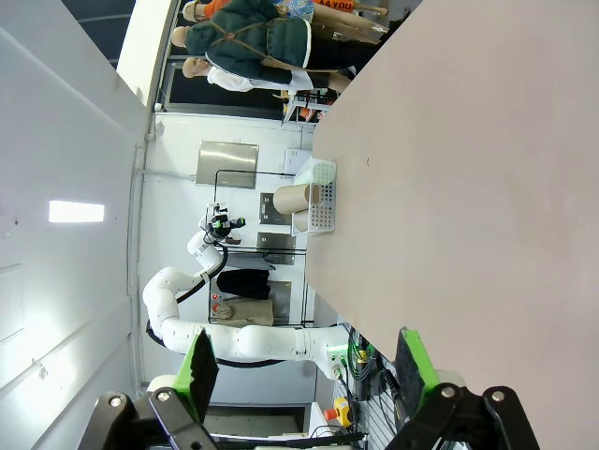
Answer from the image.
Depth of the surface at (404, 255) from the viewer?
About 51 cm.
Depth of the basket at (321, 207) from the viewer?
About 91 cm.
Depth of the surface at (466, 337) from the viewer?
About 35 cm.
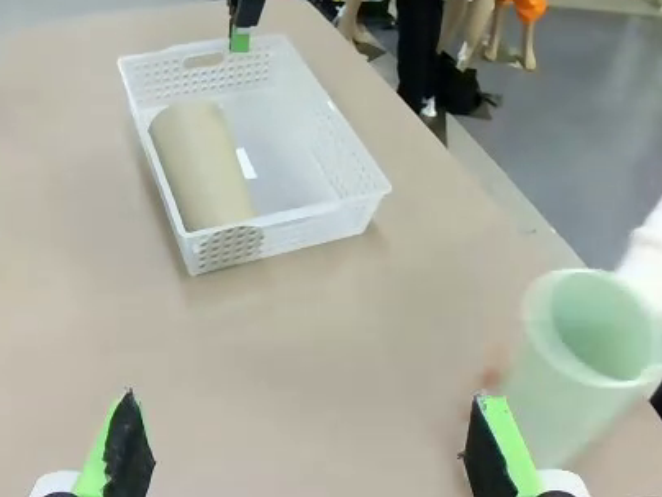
Depth of the basket at (269, 237) from the viewer?
About 55 cm.
Depth of the surface at (553, 12) from the viewer?
About 372 cm.
Depth of the surface at (484, 173) from the viewer?
About 224 cm.
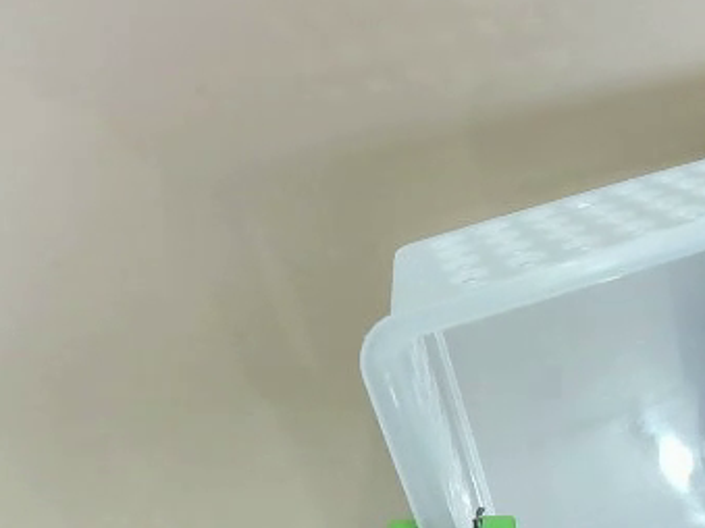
Depth of the shallow white lattice-sided plastic basket at (595, 260) from the viewer?
About 13 cm.
Depth of the surface at (273, 474) from the viewer?
About 26 cm.
Depth of the surface at (668, 7) from the viewer?
About 20 cm.
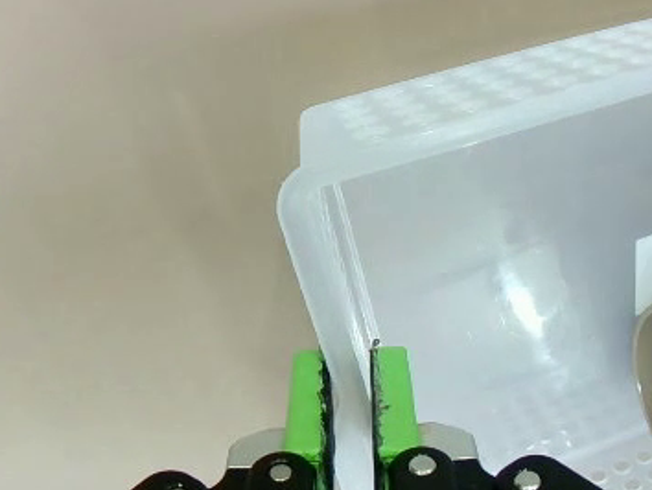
Depth of the basket wall at (339, 297) from the viewer?
About 14 cm.
Depth of the surface at (85, 190) from the viewer?
About 24 cm.
Depth of the surface at (621, 80) from the viewer?
About 13 cm.
